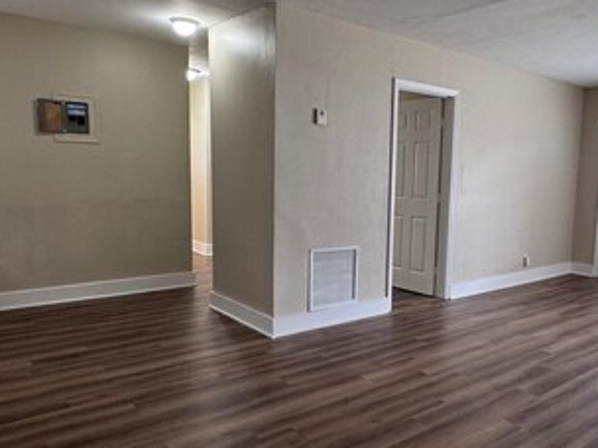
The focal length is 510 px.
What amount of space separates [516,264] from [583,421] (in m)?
3.61

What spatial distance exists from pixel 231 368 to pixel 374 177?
207 centimetres

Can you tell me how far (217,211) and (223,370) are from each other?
1793mm

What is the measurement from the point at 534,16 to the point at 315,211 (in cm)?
229

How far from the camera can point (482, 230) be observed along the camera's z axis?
551cm

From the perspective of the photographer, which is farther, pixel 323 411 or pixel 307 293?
pixel 307 293

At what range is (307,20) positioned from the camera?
4.03m

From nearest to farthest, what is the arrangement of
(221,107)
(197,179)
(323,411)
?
(323,411) → (221,107) → (197,179)

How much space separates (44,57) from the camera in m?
4.98

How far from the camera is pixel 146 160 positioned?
218 inches

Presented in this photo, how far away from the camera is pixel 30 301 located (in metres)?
5.07

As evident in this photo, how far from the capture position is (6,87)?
4848 millimetres

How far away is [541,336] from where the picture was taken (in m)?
3.97

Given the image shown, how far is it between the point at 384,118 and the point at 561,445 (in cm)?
304

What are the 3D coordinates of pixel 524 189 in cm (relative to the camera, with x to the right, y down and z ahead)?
(279, -42, 590)

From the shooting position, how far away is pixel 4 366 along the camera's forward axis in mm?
3597

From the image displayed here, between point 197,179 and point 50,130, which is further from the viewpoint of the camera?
point 197,179

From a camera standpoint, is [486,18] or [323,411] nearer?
[323,411]

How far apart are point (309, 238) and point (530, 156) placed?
3347 millimetres

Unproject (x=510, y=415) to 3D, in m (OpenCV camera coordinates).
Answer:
(1.19, 1.07, 2.68)

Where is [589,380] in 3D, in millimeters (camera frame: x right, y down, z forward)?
(1924, 1033, 3088)

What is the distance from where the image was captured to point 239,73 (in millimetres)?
4432

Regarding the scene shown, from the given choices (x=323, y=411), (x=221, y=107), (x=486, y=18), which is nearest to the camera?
(x=323, y=411)
